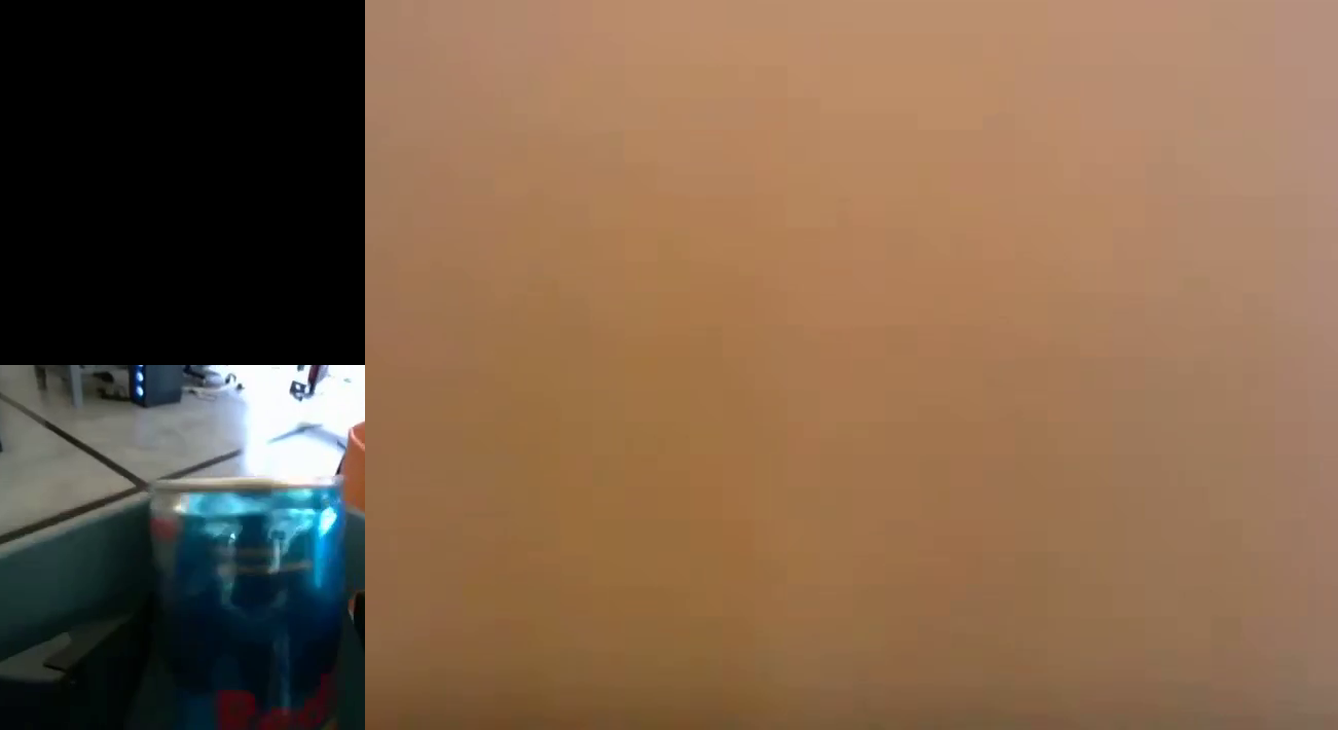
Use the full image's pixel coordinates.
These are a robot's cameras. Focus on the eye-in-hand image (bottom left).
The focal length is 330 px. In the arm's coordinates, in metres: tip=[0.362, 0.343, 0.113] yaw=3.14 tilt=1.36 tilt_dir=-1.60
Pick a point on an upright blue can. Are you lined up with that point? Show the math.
Upright blue can: at (248, 592)
Where the gripper would land if lowered vertically: (256, 607)
Error right in the image ≈ -0.006 m
Error up in the image ≈ -0.014 m (measured parallel to the ground, though from here the point appears above the landing spot)
Image right, in the arm's axes = (cos(yaw), sin(yaw)) = (cos(3.14), sin(3.14)) = (-1.000, 0.002)
Image up, in the arm's axes = (-sin(yaw), cos(yaw)) = (-0.002, -1.000)
Move = error right × image right + error up × image up = -0.006 × (-1.000, 0.002) + (-0.014) × (-0.002, -1.000) = (0.006, 0.014) m
Goal = tip + move = (0.362, 0.343) + (0.006, 0.014) = (0.368, 0.357) m
Length of the move = √(0.006² + 0.014²) = 0.015 m
Lined up (within 0.02 m)? 0.015 < 0.02, so yes
